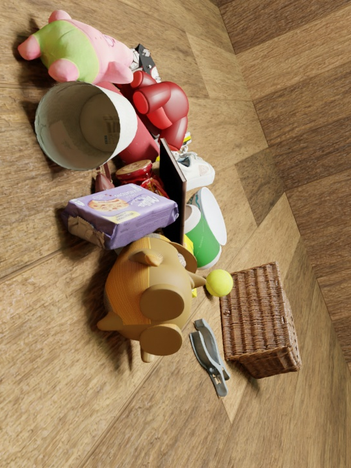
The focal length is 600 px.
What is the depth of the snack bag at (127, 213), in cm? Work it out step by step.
Endpoints: (68, 231), (175, 202)
Real size ≈ 17.6 cm
Size in pixels = √((175 - 68)² + (231 - 202)²) = 111 px
Distance from the camera = focal length × real size / size in pixels = 600 × 17.6 / 111 = 95.1 cm
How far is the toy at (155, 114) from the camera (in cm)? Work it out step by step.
Endpoints: (133, 72), (183, 143)
Real size ≈ 17.6 cm
Size in pixels = √((183 - 133)² + (143 - 72)²) = 87 px
Distance from the camera = focal length × real size / size in pixels = 600 × 17.6 / 87 = 121.4 cm
